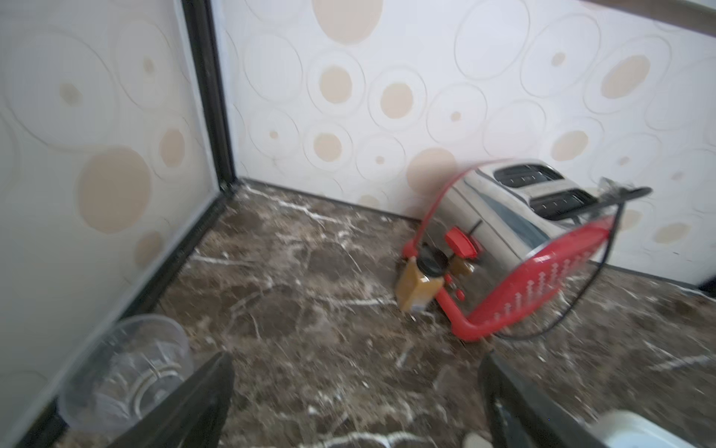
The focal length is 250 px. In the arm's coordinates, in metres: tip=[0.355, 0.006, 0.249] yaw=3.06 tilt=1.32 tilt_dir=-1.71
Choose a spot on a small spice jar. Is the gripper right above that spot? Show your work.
Small spice jar: pixel (420, 282)
Where the gripper would land: below the image
Error right in the image ~ 0.126 m
Error up in the image ~ 0.167 m
Image right, in the arm's axes = (cos(yaw), sin(yaw)) = (cos(3.06), sin(3.06)) = (-0.997, 0.082)
Image up, in the arm's axes = (-sin(yaw), cos(yaw)) = (-0.082, -0.997)
Move = error right * image right + error up * image up = 0.126 * (-0.997, 0.082) + 0.167 * (-0.082, -0.997) = (-0.139, -0.156) m
Goal = tip + move = (0.355, 0.006) + (-0.139, -0.156) = (0.216, -0.150) m
Length of the move = sqrt((-0.139)**2 + (-0.156)**2) = 0.209 m
Lined up (within 0.02 m)? 0.209 >= 0.02, so no
